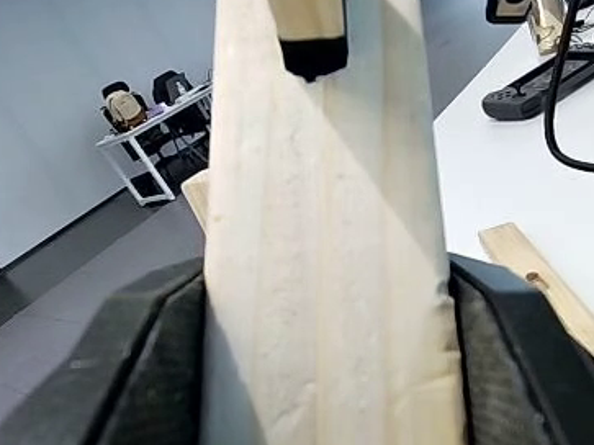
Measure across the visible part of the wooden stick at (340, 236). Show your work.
True span ≈ 3.9 cm
Edges: (208, 238), (440, 236)
Span in the image = √((440 − 208)² + (238 − 236)²) = 232 px
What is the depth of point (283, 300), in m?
0.08
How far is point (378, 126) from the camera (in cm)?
8.7
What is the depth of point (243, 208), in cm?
8.5
